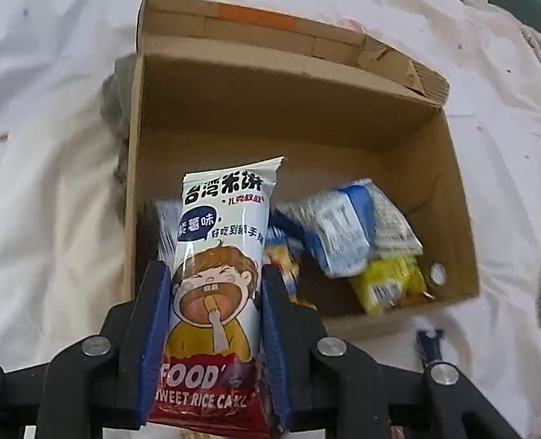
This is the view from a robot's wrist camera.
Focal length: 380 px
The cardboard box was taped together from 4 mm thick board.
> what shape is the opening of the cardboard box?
Roughly rectangular.
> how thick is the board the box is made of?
4 mm
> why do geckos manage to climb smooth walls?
Their toe pads have millions of tiny hairs that cling to surfaces.
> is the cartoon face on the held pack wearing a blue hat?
No hat, just brown hair.
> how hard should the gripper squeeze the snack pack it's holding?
Lightly, so the contents don't get crushed.
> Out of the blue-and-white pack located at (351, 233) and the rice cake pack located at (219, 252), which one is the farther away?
The blue-and-white pack.
